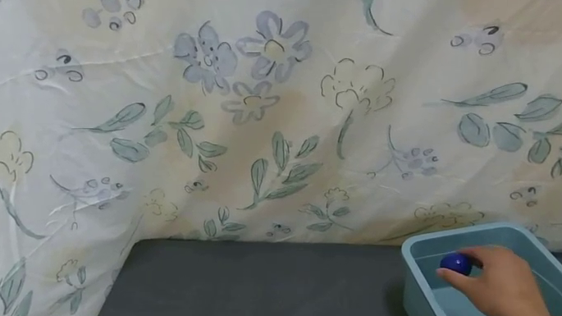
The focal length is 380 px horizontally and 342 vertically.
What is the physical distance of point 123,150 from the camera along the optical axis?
60.6cm

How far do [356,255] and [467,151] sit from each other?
36.3cm

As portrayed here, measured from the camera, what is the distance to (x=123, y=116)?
1.900 ft

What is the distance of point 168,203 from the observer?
78.3 cm

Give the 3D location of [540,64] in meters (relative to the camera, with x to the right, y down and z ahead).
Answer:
(0.348, -0.138, 0.536)

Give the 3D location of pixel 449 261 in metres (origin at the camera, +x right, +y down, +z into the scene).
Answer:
(0.237, 0.163, 0.528)

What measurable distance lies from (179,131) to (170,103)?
62 millimetres

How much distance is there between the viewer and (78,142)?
0.582 m

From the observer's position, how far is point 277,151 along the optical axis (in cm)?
68.2

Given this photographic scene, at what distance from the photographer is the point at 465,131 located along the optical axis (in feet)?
2.031

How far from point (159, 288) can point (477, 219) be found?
2.188ft

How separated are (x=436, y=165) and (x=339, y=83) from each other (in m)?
0.240

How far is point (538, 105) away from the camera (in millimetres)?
567

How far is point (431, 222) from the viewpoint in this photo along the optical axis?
0.759 m

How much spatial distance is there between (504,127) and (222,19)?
45.3cm

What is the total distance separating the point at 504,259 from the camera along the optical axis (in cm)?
47.2

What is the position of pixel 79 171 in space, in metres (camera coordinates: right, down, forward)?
(-0.314, 0.025, 0.602)

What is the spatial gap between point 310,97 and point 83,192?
0.399 m
